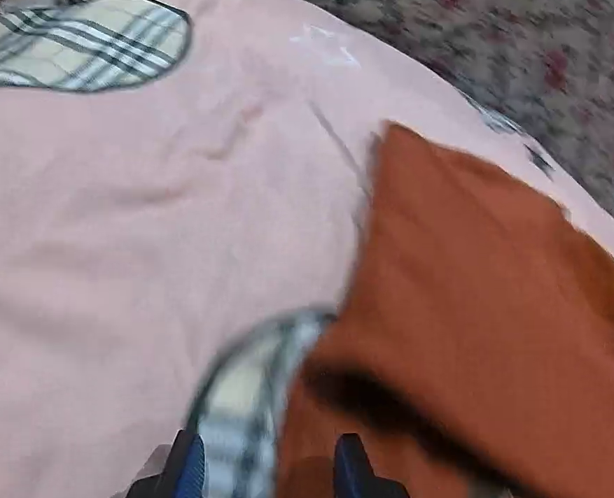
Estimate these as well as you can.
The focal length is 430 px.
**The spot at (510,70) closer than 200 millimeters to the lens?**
No.

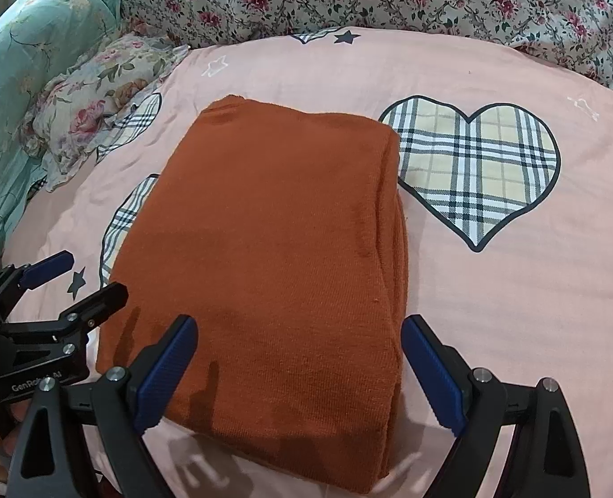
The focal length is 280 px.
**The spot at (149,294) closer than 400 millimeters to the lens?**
Yes.

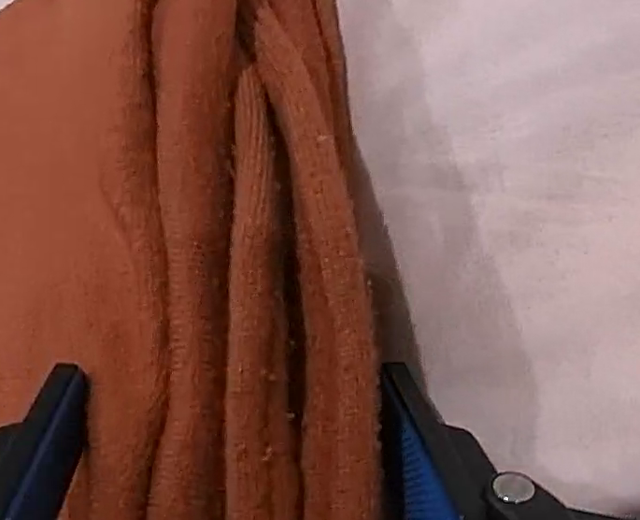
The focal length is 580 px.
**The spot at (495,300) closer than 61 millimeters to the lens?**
No.

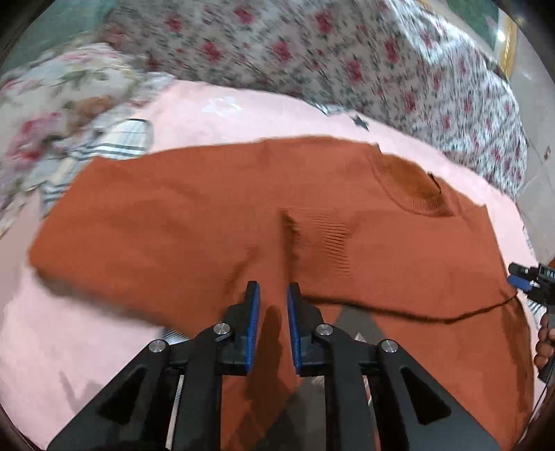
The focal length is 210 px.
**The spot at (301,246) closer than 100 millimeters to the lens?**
No.

